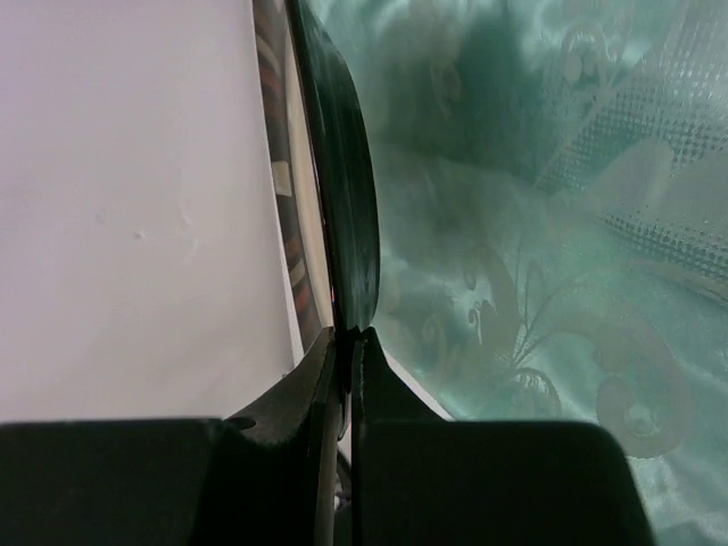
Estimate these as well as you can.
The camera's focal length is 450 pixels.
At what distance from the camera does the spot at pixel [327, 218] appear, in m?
~0.118m.
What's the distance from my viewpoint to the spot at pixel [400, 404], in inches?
~3.3in.
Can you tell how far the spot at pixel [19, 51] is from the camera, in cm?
~47.5cm.
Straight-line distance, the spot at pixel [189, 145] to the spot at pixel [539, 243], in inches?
~20.0in.
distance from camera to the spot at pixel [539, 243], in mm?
~198mm.
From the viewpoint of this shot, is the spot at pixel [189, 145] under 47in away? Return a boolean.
True
